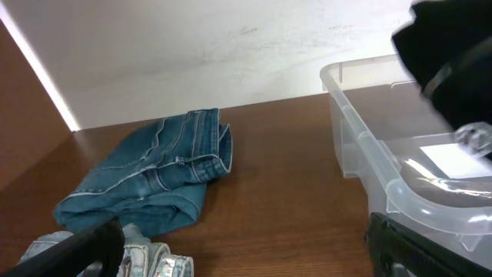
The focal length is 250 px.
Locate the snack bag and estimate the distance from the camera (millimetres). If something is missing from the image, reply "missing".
missing
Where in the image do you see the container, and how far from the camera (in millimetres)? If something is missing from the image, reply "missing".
(400,195), 132 millimetres
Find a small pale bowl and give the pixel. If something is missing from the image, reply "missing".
missing
